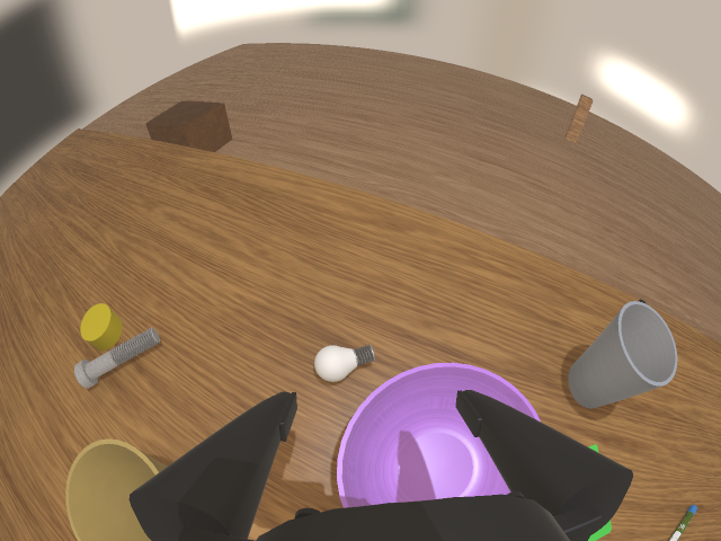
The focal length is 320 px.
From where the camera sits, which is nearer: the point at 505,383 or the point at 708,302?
the point at 505,383

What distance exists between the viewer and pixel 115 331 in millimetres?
235

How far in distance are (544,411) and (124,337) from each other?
384 millimetres

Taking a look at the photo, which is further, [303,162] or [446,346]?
[303,162]

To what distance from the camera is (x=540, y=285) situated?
29.1cm

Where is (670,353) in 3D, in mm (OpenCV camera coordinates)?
(240, 64, 154)

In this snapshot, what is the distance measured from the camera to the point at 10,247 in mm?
310

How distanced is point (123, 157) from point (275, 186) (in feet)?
1.174

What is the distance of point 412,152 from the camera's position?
6.390 ft

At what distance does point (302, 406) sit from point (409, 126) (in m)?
2.329

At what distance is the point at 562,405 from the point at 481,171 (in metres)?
1.899

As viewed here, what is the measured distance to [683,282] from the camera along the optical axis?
53.22 inches

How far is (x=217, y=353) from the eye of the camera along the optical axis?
9.47 inches

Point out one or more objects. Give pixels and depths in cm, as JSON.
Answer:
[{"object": "bolt", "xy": [114, 357], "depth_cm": 21.0}, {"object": "cup", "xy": [107, 490], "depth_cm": 12.5}, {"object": "bowl", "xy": [421, 438], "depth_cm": 20.1}, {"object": "bulb", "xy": [340, 361], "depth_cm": 21.6}, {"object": "cylinder", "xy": [100, 327], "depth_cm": 22.2}]

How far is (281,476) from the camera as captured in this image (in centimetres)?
18.5

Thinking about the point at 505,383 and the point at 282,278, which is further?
the point at 282,278

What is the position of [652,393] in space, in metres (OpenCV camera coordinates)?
(0.301, 0.127, 0.209)

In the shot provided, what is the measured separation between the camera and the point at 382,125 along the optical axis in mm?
2178
